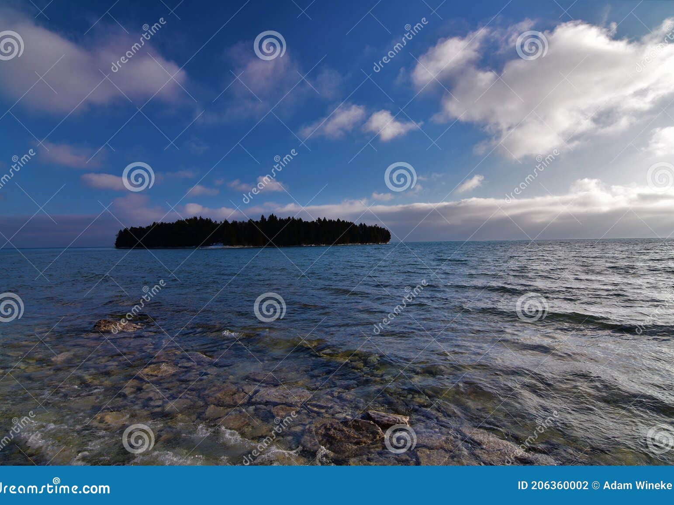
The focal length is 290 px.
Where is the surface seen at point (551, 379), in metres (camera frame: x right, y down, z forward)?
(5.92, 3.55, 7.97)

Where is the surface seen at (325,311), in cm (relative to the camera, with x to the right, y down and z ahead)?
(-64, 331, 1583)

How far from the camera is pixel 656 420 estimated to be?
6225 millimetres

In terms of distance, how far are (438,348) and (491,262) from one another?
146ft

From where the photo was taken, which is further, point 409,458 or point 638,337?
point 638,337

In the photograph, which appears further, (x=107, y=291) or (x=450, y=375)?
(x=107, y=291)

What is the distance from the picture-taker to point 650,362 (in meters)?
9.21

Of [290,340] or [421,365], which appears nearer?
[421,365]

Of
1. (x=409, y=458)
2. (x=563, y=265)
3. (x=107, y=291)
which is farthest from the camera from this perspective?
(x=563, y=265)

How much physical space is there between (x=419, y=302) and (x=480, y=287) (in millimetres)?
8154

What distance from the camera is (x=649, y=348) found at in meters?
10.4

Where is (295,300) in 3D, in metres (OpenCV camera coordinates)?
(-2.80, 3.25, 19.18)

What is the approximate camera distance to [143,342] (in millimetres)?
10777

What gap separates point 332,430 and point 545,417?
4647 millimetres

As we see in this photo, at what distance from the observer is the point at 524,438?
543 cm

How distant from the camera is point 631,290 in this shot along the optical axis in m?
22.2

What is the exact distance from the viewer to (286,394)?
6.89 meters

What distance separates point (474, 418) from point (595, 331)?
10373 millimetres

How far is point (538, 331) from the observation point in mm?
12315

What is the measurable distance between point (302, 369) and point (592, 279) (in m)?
32.1

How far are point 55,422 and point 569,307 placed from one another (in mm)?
21650

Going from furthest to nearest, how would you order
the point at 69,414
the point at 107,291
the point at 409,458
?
the point at 107,291 > the point at 69,414 > the point at 409,458

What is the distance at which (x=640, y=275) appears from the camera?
30982 mm
